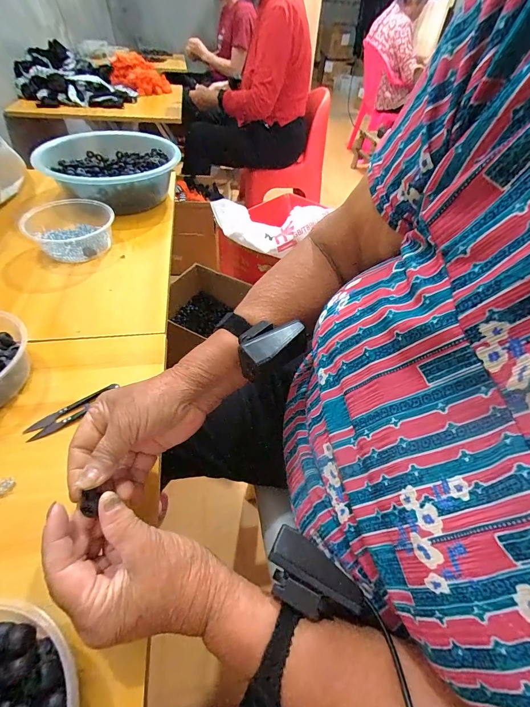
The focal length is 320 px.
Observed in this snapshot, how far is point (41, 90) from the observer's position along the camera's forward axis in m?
1.10

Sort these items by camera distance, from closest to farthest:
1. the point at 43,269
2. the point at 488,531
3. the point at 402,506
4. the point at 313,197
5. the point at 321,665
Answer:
the point at 488,531 → the point at 402,506 → the point at 321,665 → the point at 43,269 → the point at 313,197

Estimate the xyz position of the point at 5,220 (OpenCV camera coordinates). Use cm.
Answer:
(-51.6, -26.4, 62.8)

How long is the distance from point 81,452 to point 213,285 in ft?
2.67

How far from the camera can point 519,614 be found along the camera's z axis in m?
0.13

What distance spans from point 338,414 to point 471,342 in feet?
0.34

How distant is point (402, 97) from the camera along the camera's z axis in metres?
2.15

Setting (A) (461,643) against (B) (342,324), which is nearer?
(A) (461,643)

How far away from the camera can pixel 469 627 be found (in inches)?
5.56

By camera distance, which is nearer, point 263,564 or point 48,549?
point 48,549

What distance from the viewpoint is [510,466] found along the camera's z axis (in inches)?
5.30

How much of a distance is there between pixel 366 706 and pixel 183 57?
8.560ft

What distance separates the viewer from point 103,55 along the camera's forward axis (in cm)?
178.6

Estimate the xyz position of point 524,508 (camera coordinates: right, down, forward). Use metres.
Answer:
(0.104, 0.063, 0.127)

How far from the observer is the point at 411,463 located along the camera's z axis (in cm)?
17.4

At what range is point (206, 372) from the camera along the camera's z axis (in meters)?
0.28

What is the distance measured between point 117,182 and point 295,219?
40.1 centimetres

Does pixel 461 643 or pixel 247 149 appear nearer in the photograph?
pixel 461 643

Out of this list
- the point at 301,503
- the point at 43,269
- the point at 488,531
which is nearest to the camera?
the point at 488,531

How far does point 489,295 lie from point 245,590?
24.3 centimetres

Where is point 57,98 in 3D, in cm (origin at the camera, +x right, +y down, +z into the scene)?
(-73.5, -90.5, 112.1)

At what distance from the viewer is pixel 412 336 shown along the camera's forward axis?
0.574 ft

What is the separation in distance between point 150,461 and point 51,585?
10.9 cm
